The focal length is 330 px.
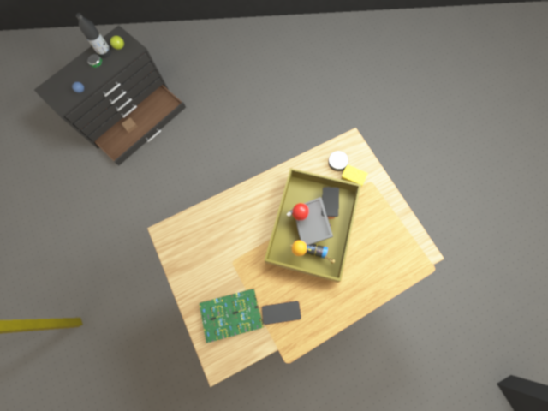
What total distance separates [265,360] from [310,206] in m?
1.235

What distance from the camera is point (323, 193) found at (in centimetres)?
136.1

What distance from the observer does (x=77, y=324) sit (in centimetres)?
212.4

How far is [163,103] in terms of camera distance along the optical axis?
2.667 meters

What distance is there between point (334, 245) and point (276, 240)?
239 mm

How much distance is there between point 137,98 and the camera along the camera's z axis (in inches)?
99.28

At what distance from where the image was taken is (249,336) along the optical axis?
4.133 feet

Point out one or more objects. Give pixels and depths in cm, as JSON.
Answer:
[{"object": "book", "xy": [230, 315], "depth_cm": 126.9}, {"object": "can", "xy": [337, 161], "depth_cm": 142.8}, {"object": "tray", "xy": [314, 223], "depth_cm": 131.2}, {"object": "phone", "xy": [330, 201], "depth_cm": 133.4}]

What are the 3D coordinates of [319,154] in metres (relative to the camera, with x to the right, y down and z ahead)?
(0.205, -0.229, 1.479)

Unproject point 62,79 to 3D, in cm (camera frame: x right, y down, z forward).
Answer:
(-143.8, -86.1, 224.7)

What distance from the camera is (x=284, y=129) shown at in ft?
8.444

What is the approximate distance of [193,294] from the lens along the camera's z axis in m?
1.315

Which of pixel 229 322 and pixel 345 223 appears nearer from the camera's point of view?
pixel 229 322

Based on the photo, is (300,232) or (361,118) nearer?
(300,232)

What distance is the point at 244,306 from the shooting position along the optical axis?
1.277 meters

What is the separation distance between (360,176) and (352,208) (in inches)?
5.54

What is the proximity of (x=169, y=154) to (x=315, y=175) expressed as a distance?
1.556 metres

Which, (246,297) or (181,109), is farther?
(181,109)
